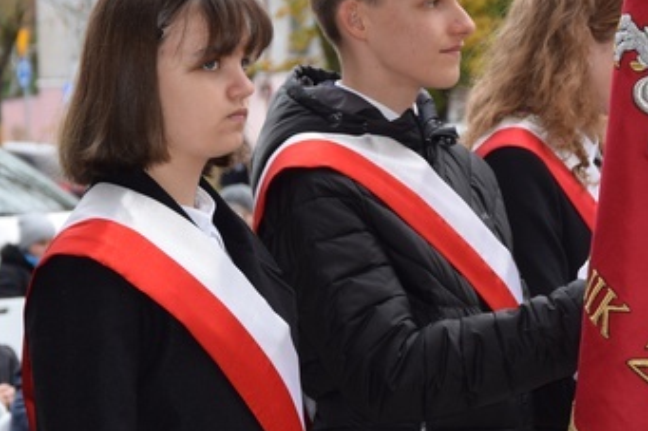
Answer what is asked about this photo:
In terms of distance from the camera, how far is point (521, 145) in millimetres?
3617

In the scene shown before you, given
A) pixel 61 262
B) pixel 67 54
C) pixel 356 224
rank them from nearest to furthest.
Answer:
pixel 61 262
pixel 356 224
pixel 67 54

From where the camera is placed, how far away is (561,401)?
3571mm

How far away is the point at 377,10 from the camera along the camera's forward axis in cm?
340

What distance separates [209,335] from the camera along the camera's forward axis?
270 centimetres

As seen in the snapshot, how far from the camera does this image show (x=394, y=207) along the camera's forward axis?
3211 millimetres

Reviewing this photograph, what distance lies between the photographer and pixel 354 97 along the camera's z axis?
3.34 metres

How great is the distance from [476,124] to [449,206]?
1.92 ft

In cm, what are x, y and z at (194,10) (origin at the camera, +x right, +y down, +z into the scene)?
(-19, -30, 281)

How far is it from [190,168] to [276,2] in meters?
63.5

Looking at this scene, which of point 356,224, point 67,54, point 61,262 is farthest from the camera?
point 67,54

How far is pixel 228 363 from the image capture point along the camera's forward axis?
8.89 ft

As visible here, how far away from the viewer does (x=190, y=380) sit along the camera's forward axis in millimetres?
2681

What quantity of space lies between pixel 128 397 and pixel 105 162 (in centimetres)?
40

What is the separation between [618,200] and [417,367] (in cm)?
43

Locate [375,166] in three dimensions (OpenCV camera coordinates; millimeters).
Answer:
(87, -84, 3250)

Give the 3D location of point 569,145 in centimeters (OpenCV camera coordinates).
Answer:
(46, -13, 364)

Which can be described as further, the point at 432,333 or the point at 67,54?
the point at 67,54

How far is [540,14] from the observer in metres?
3.75

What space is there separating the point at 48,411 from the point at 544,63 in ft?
4.77

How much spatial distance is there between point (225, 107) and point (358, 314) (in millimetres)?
454

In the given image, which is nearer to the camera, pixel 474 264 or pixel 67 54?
pixel 474 264
